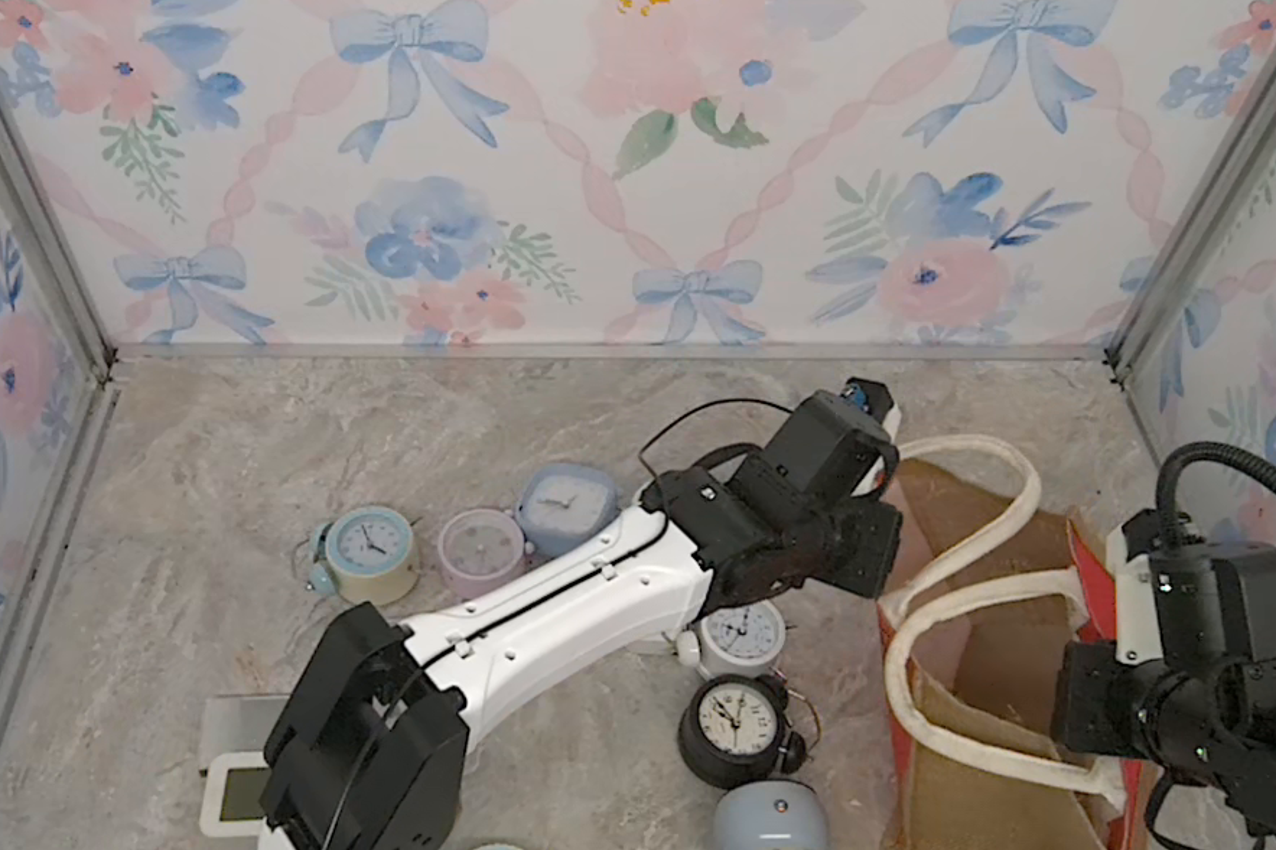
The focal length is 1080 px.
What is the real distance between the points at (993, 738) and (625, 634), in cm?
27.7
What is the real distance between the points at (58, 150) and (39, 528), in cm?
38.9
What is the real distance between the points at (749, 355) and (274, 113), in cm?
57.7
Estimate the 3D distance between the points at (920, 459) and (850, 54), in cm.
40.6
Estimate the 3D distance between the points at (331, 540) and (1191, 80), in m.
0.92
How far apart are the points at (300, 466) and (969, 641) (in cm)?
68.2
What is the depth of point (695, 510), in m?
0.64
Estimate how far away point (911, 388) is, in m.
1.21
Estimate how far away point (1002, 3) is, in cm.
96.0
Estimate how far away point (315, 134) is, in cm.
106.1
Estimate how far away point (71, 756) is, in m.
0.93
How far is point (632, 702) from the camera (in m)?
0.97
